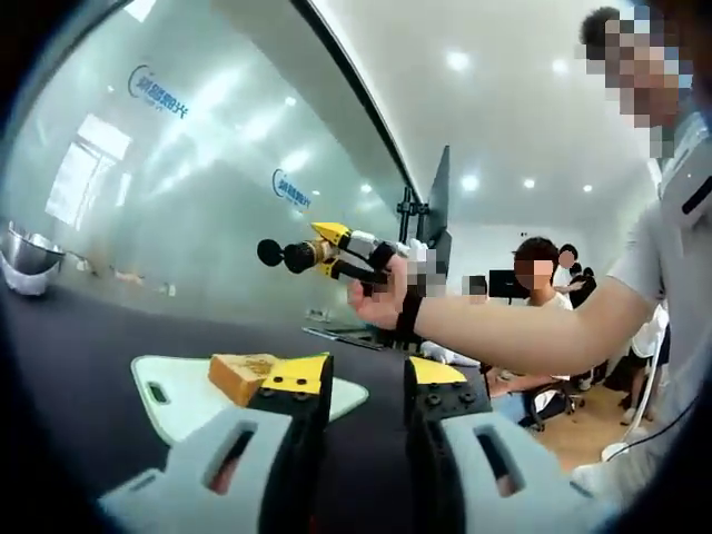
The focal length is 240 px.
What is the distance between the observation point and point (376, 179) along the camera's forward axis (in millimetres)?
1718

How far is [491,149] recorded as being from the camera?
72.12 inches

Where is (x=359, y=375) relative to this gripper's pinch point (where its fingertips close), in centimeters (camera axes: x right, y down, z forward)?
(-0.2, 16.9, 27.3)

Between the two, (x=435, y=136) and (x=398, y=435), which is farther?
(x=435, y=136)

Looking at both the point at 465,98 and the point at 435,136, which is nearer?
the point at 465,98

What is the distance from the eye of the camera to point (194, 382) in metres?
0.184

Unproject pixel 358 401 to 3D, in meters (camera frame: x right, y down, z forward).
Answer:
(-0.005, 0.184, 0.260)

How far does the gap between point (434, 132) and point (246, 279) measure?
1.905m

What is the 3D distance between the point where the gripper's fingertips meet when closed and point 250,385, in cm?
13.9

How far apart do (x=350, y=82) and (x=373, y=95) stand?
284 mm

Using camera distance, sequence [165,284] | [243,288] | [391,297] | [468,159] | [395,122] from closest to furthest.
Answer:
[391,297] → [165,284] → [243,288] → [395,122] → [468,159]

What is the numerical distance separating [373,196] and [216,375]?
5.237 ft

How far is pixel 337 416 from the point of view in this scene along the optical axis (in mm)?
213

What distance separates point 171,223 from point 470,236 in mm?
3617

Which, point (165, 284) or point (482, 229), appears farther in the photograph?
point (482, 229)

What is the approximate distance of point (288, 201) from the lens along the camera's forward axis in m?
0.900

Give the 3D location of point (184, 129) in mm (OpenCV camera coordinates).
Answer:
(-496, -355, 439)

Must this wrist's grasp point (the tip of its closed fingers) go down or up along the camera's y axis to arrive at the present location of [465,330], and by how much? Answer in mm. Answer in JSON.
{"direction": "down", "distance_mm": 34}

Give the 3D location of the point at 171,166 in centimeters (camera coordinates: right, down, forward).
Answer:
(-50.5, -24.1, 43.5)

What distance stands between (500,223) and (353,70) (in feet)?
9.770

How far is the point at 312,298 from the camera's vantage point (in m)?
1.092

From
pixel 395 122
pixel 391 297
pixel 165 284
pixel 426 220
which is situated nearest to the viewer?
pixel 391 297

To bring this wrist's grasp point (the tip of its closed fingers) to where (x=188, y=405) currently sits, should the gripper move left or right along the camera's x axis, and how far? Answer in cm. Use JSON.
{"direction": "left", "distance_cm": 15.2}

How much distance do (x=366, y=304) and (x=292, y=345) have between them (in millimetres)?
341

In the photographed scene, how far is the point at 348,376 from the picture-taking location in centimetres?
37.8

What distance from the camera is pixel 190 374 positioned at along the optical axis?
0.199 m

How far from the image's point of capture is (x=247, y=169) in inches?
27.07
